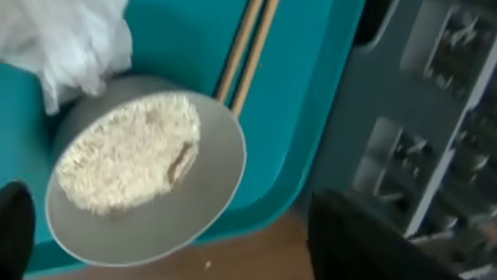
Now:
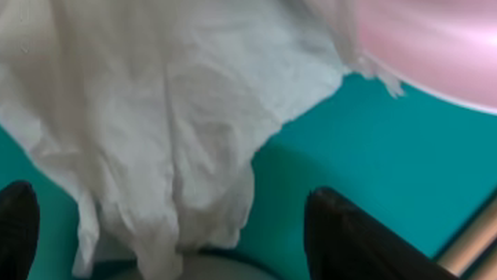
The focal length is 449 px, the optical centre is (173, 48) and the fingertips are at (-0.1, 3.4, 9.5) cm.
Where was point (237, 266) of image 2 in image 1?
[136, 78]
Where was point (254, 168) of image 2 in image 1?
[126, 19]
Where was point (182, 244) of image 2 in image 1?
[102, 75]
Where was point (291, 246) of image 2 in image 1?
[163, 56]
